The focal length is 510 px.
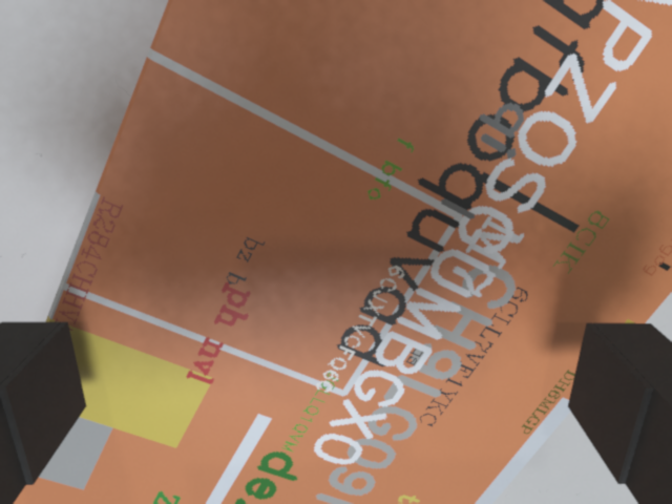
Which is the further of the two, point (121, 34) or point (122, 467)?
point (121, 34)

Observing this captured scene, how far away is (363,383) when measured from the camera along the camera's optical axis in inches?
4.61

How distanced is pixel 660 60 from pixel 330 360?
88 mm

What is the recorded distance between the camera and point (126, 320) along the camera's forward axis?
10.5 cm

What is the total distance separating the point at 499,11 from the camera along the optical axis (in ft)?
0.289

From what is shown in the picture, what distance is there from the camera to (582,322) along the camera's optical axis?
0.116 metres

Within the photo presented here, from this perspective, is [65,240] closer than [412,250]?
No

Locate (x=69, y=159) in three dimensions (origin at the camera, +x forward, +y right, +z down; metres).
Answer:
(0.159, -0.083, -0.029)

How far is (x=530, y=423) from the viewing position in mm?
127

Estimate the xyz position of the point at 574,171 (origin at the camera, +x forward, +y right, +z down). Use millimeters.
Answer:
(101, 48, -16)

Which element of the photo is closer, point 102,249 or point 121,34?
point 102,249

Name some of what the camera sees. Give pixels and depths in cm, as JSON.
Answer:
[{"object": "box", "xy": [361, 247], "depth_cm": 10.3}]

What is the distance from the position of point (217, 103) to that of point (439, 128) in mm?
41

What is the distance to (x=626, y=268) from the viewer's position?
111mm

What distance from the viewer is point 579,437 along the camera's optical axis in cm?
22.6

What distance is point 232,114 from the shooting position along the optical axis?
9.1 cm

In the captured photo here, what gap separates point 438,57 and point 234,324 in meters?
0.067

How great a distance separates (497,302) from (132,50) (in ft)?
0.406
